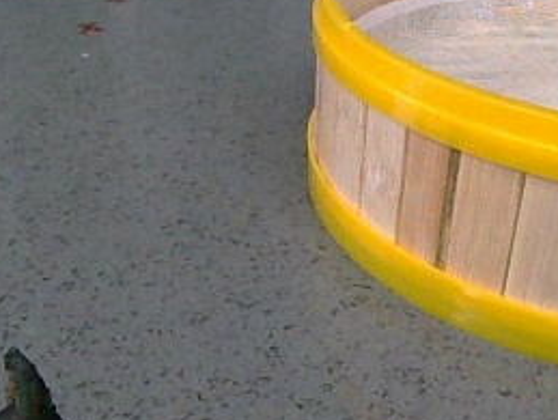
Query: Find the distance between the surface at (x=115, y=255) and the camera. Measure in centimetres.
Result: 26.0 cm
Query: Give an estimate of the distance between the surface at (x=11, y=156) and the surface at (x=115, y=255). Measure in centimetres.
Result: 8.1 cm
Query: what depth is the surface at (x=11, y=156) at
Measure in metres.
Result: 0.317 m
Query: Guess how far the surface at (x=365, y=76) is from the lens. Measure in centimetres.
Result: 22.8 cm
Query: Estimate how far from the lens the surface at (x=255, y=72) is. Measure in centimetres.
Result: 39.1 cm
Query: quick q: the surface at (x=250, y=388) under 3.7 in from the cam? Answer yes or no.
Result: no
